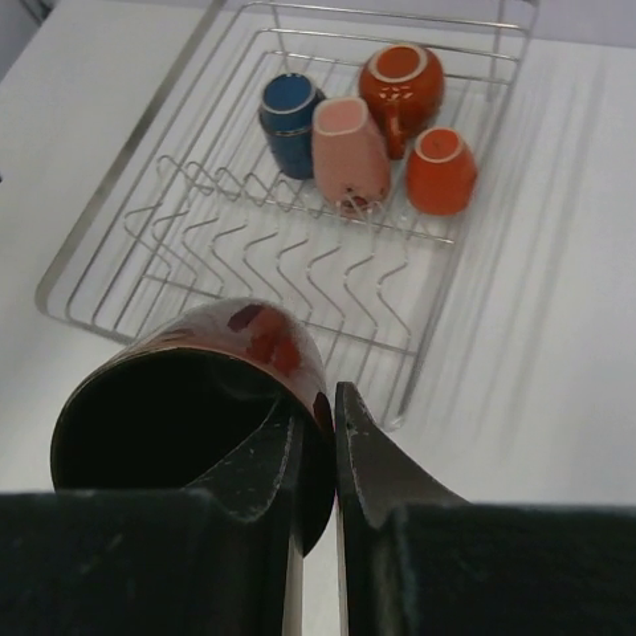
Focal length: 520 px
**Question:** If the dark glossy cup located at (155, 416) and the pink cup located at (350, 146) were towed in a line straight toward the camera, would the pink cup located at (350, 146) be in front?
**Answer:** no

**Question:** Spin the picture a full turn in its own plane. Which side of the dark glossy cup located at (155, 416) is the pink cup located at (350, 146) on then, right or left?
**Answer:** right

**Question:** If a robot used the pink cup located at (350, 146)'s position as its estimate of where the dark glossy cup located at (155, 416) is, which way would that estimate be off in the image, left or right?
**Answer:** right

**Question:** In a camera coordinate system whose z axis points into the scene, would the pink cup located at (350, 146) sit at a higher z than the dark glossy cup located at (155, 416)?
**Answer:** yes

